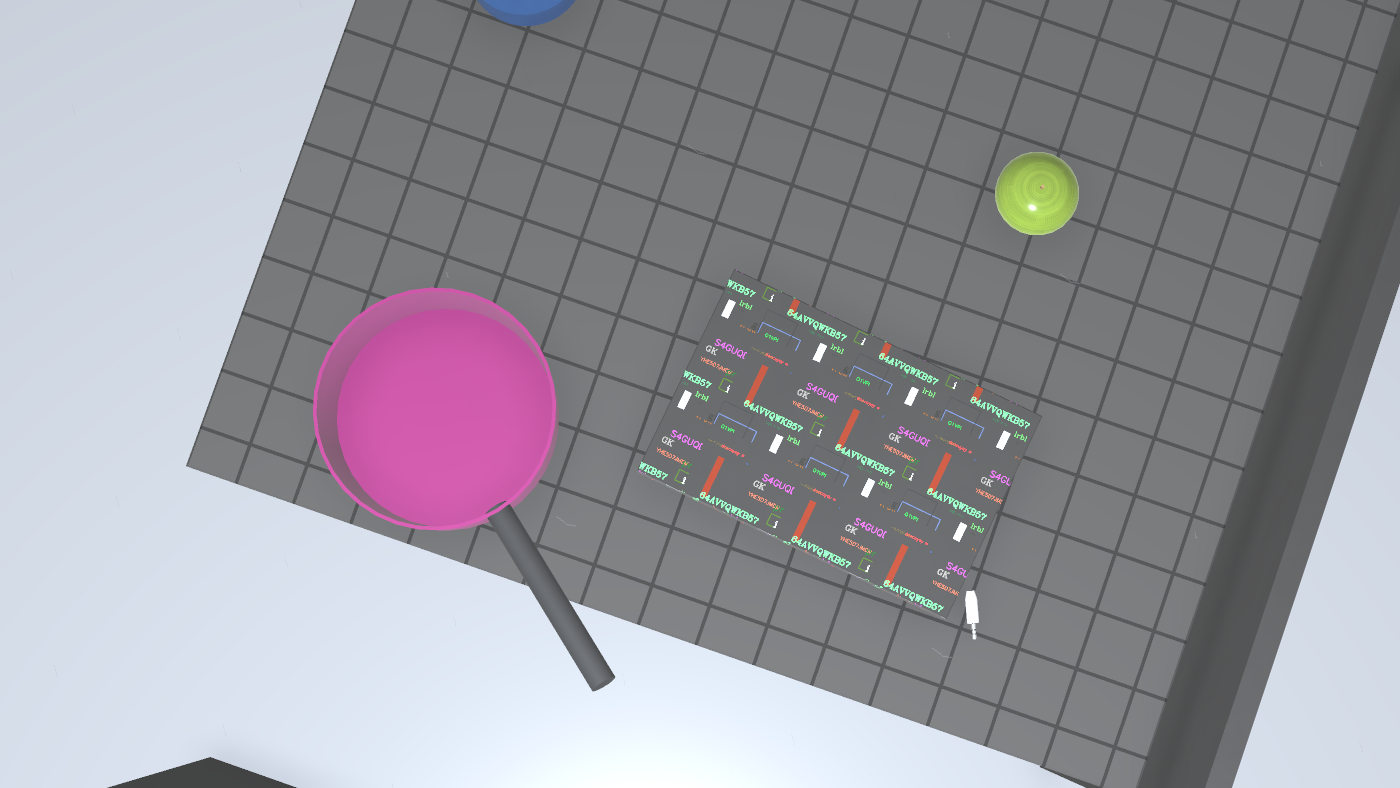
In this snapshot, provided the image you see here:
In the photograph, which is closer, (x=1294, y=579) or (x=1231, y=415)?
(x=1294, y=579)

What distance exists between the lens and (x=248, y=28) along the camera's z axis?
11.001 feet

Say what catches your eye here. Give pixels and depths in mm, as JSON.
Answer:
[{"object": "plug", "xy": [972, 611], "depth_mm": 2476}, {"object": "box", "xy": [839, 444], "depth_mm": 2445}]

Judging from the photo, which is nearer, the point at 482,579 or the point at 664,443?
the point at 664,443

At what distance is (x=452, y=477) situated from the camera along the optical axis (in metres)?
2.491

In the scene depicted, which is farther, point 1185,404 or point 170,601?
point 170,601

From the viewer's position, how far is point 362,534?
3.309 metres

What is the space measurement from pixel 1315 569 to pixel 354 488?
4.357ft

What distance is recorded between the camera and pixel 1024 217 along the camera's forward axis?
2.457 m

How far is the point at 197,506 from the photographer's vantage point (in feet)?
10.864

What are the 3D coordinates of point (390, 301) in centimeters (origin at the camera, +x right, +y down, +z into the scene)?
(-25.6, -7.6, 239.7)

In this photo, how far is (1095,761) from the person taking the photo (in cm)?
247.7

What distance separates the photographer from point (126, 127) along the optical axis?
3344mm

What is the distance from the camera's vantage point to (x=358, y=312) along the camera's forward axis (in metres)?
2.505

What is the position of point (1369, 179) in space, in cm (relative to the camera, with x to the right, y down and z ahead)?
(57.7, -18.5, 250.3)

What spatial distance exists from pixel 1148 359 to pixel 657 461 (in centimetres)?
43.6

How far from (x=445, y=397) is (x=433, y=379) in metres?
0.019

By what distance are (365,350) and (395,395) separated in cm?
4.7
